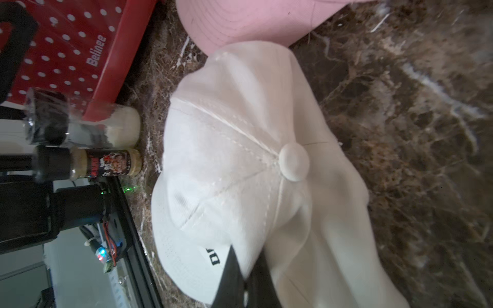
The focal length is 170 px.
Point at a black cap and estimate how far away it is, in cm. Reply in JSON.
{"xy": [50, 158], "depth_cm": 19.1}
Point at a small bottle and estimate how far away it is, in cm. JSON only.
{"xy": [72, 164], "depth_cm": 20.6}
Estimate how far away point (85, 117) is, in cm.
22.4
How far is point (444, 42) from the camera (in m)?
0.102
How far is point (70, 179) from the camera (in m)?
0.211
